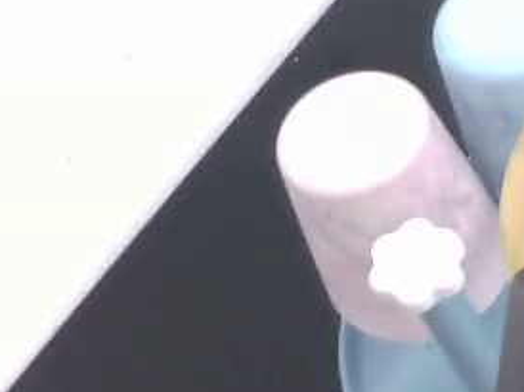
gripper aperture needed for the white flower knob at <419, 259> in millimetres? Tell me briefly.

Around 29 mm across.

